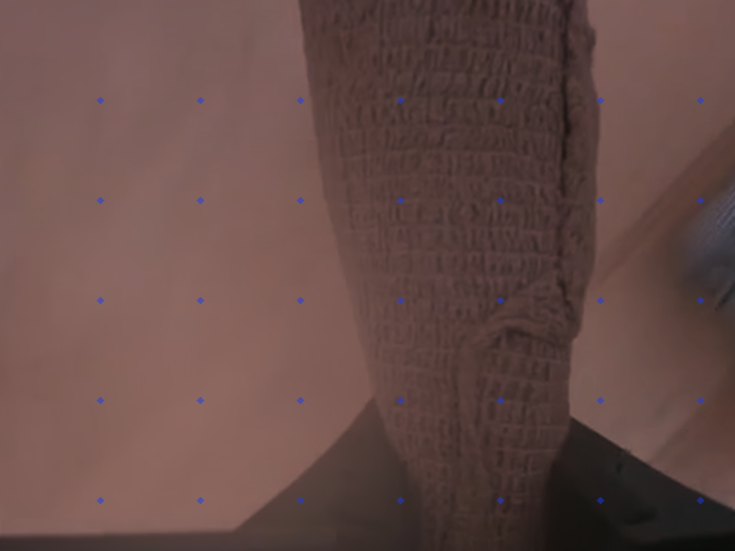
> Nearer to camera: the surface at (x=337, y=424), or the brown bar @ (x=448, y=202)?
the brown bar @ (x=448, y=202)
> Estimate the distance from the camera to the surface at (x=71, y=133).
5.4 in
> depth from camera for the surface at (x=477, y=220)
2.9 in
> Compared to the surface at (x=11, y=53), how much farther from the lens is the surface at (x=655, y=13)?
1.0 in
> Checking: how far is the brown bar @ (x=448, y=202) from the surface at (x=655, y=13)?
5.0 in
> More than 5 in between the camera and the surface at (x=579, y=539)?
no
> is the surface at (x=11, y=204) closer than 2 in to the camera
no
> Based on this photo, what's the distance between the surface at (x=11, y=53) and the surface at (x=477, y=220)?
4.6 in
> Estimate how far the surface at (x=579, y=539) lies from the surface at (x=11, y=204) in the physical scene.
5.3 in
